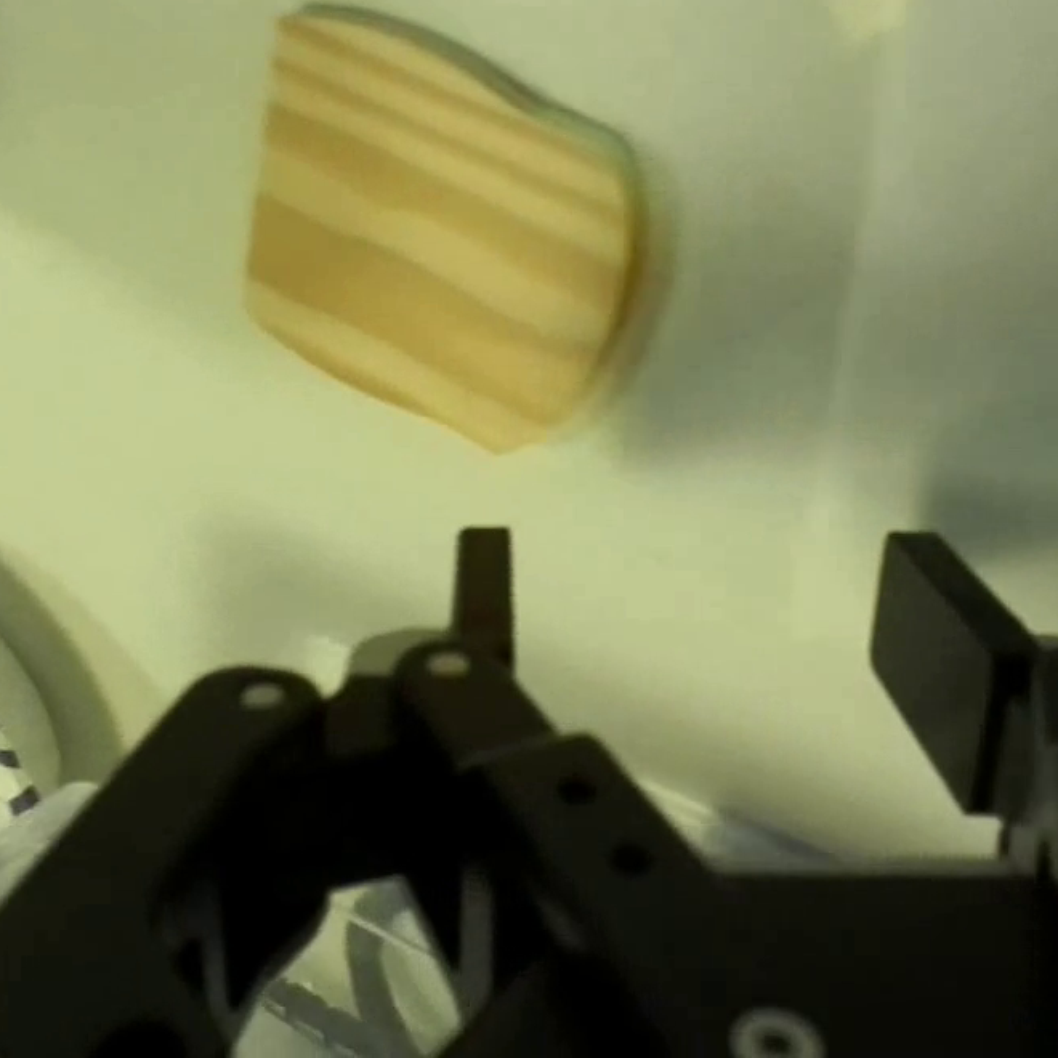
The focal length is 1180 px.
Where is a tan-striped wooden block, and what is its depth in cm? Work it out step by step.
Position in the image: (436, 242)
Edge pixels: (262, 148), (636, 323)
Size in the image = √((636 − 262)² + (323 − 148)²) = 413 px
Physical size ≈ 7.3 cm
Depth = focal length × physical size / size in the image = 1180 × 7.3 / 413 = 20.9 cm
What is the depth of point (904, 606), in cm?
16.1
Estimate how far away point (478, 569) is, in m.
0.151
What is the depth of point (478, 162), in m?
0.190
